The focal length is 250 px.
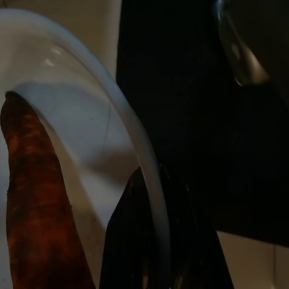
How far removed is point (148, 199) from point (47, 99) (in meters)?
0.087

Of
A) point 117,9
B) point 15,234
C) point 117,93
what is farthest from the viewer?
point 117,9

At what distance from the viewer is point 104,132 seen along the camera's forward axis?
118 mm

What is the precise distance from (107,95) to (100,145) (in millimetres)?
52

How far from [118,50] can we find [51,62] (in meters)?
0.457

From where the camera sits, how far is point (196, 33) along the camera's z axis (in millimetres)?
481

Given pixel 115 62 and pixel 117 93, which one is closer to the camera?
pixel 117 93

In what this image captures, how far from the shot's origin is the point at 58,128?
0.132 metres

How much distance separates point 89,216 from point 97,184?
0.019m

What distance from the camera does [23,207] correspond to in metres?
0.104

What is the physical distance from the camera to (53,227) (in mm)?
101

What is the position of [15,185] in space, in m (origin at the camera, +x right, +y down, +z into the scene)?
(-0.059, 0.019, 0.110)

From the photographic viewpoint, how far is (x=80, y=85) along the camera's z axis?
0.116 meters

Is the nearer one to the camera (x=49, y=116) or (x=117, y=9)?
(x=49, y=116)

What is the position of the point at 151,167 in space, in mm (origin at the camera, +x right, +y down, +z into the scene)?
(2, 7, 71)

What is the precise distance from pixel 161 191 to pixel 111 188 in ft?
0.190

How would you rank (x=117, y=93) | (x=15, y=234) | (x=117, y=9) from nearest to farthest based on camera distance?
1. (x=117, y=93)
2. (x=15, y=234)
3. (x=117, y=9)

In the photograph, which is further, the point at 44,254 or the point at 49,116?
the point at 49,116

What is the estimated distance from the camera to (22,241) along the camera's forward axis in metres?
0.098

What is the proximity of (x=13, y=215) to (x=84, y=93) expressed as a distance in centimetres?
6.3

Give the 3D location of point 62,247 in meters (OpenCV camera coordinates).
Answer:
(-0.033, 0.041, 0.098)

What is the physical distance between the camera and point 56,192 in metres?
0.109

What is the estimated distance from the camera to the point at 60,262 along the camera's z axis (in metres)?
0.095
